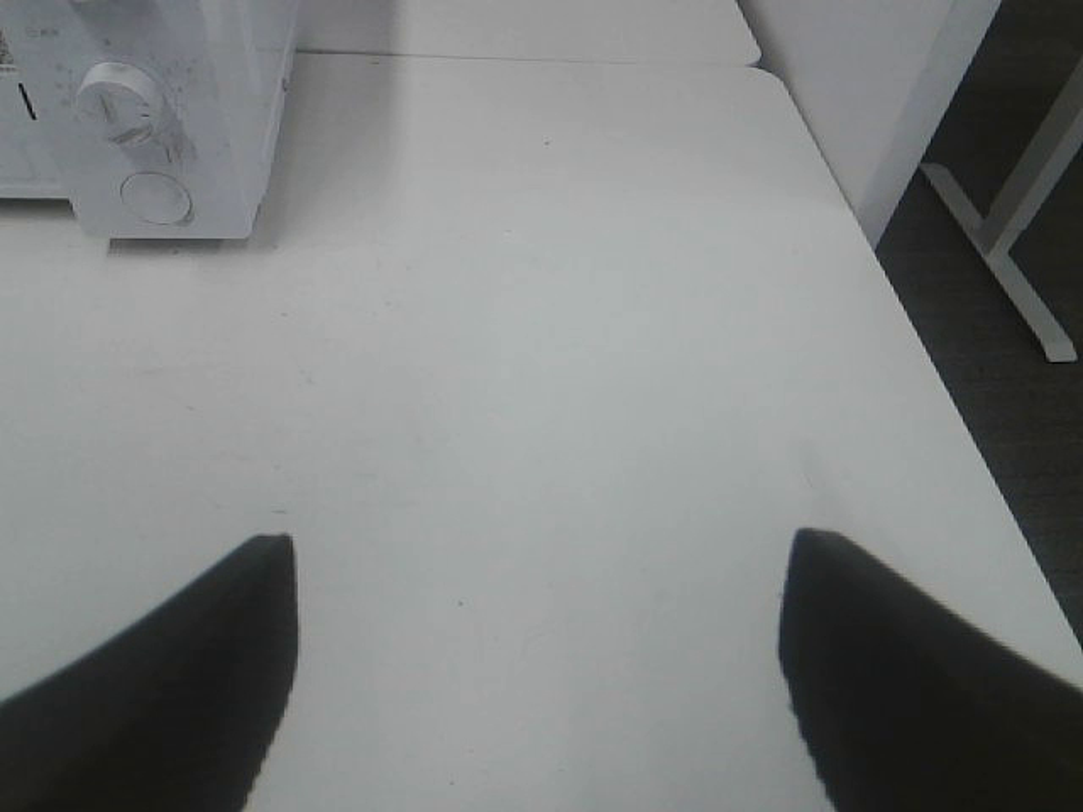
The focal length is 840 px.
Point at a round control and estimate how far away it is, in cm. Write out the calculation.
Position in the image: (119, 100)
Edge pixels: (104, 138), (138, 69)
Apparent span = sqrt((138 - 104)**2 + (138 - 69)**2) = 77 px
Real span ~ 3.9 cm
Distance from the camera = focal length * real span / apparent span = 840 * 3.9 / 77 = 42.5 cm
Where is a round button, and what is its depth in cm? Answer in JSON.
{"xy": [153, 195], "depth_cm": 47.7}
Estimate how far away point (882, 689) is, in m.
0.093
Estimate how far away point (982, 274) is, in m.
1.690
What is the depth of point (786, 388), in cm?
48.8
